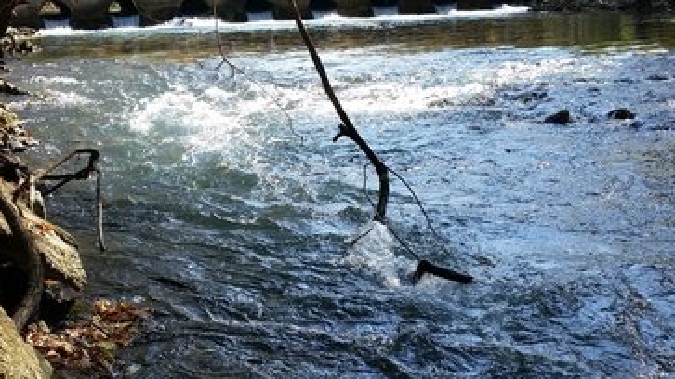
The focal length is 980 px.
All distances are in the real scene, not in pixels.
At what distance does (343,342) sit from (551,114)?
8.29 m

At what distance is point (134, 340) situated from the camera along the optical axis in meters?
5.28

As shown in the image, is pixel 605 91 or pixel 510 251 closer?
pixel 510 251

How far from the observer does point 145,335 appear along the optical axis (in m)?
5.38

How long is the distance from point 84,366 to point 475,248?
3392 millimetres

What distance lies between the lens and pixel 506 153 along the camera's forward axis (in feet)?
35.7

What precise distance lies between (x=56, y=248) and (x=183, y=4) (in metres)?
32.1

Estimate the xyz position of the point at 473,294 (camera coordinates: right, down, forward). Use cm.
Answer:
(85, 65, 619)

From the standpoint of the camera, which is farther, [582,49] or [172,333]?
[582,49]

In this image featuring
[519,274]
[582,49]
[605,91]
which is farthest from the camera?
[582,49]

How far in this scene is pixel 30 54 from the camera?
928 inches

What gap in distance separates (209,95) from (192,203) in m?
7.37

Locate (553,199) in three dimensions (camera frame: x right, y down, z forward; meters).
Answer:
(1.89, 0.09, 8.69)

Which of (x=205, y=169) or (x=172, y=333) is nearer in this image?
(x=172, y=333)

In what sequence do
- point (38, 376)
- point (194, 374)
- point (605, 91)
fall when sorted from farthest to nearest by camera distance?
point (605, 91), point (194, 374), point (38, 376)

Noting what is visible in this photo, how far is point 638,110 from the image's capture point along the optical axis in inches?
508

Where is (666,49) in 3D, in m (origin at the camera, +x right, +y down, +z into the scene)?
(6.25, -2.68, 18.82)

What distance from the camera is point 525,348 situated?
17.5ft

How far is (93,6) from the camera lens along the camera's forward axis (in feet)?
112

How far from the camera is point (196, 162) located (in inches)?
416

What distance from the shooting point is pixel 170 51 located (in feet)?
79.2

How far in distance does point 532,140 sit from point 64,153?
539cm

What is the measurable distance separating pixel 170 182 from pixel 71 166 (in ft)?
3.97
